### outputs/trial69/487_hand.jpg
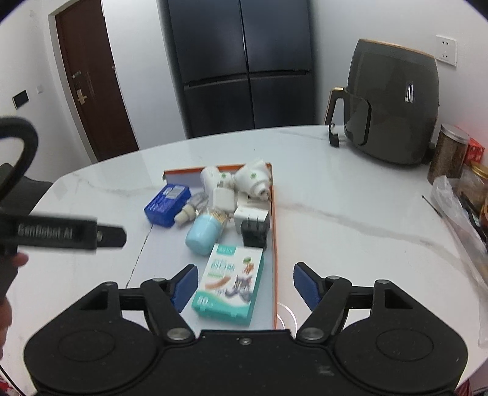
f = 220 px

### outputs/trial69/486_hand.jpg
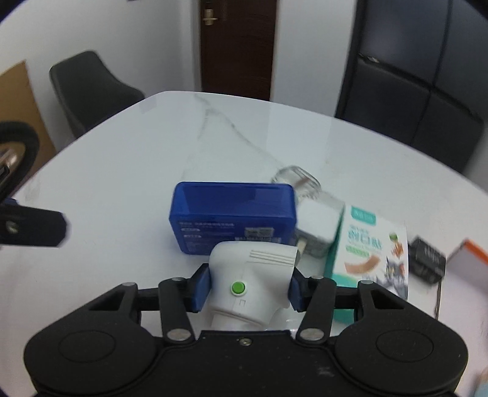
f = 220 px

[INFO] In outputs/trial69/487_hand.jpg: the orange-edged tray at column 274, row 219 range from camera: 32.1 cm
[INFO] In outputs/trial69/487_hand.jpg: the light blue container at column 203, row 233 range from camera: 32.4 cm
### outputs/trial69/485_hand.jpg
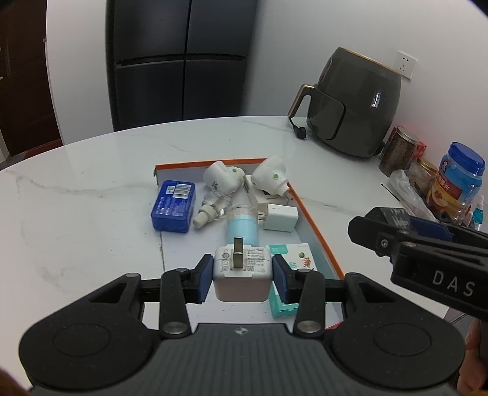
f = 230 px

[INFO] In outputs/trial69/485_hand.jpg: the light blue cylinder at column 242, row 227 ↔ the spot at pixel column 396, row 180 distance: 45.6 cm
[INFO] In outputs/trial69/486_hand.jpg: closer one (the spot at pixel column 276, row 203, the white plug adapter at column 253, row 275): The white plug adapter at column 253, row 275
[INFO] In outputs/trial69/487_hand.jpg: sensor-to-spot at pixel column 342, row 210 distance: 38.6 cm
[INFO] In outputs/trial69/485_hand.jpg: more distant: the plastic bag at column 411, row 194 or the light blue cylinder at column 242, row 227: The plastic bag
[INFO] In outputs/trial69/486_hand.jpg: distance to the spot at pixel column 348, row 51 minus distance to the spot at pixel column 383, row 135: -21.7 cm
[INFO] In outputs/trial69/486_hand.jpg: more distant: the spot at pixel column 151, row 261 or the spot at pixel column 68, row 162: The spot at pixel column 68, row 162
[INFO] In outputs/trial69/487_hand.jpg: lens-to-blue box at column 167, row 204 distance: 39.2 cm
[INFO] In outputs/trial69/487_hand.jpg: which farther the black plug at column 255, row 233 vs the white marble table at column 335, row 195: The white marble table
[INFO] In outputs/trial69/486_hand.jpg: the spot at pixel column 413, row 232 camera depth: 21.6 cm
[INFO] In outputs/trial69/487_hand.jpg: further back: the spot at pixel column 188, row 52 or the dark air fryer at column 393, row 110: The spot at pixel column 188, row 52
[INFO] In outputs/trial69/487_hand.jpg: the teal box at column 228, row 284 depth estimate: 26.8 cm
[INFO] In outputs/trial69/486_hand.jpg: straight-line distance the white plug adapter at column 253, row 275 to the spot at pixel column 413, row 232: 21.8 cm
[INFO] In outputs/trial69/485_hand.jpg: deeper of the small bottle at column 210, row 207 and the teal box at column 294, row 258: The small bottle
